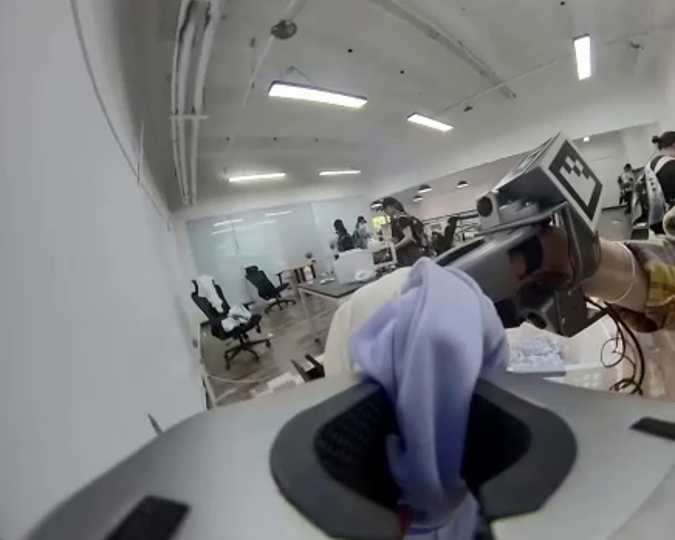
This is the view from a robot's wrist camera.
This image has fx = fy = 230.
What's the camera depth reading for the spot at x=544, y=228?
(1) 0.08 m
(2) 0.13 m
(2) 0.13 m
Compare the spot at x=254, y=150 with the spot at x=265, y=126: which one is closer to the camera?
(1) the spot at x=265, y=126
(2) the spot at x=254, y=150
(1) the spot at x=265, y=126
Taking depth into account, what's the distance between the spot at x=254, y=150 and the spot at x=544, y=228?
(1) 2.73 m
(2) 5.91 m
(2) 5.91 m
